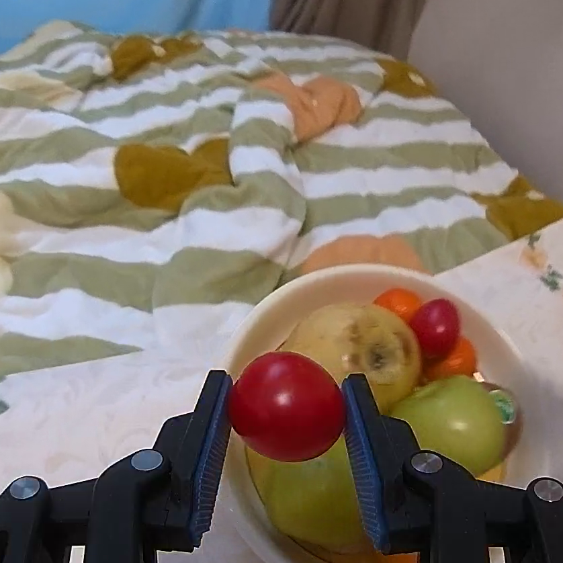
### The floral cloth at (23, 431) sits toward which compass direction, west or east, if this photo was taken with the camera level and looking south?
East

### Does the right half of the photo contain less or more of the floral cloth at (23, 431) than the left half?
Less

